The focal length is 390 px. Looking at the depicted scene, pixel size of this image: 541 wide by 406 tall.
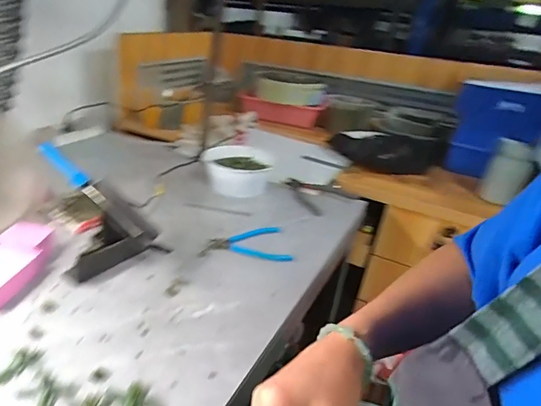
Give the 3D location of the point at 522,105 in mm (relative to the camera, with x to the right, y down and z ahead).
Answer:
(586, -228, 1013)

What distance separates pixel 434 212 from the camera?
96.4 cm

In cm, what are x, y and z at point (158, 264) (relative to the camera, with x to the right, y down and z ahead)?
(-17.9, 9.7, 60.4)

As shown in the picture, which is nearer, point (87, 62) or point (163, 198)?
point (163, 198)

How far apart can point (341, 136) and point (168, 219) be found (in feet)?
2.191

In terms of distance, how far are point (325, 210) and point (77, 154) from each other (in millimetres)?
649

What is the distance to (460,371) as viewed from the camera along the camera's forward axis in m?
0.236

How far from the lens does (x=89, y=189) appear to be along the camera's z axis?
1.882ft

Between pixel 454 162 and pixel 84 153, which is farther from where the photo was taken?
pixel 454 162

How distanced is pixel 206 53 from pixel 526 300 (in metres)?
1.686

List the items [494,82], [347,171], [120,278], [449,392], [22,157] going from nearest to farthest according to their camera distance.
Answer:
1. [449,392]
2. [120,278]
3. [22,157]
4. [347,171]
5. [494,82]

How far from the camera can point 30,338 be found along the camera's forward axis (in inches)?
17.25

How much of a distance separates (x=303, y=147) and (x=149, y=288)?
2.562ft

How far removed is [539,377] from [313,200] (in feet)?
2.361

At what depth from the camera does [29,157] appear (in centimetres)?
70.0

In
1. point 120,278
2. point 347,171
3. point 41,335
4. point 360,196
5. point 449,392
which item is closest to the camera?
point 449,392

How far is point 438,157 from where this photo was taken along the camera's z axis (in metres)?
1.126

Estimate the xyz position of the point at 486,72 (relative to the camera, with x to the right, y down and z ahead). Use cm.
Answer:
(65.0, -39.7, 130.1)

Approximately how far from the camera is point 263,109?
141.9 cm

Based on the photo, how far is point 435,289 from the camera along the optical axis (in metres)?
0.390

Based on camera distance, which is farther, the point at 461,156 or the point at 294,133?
the point at 294,133

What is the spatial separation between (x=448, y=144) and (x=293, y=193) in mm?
505

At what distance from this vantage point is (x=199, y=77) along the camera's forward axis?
5.083ft
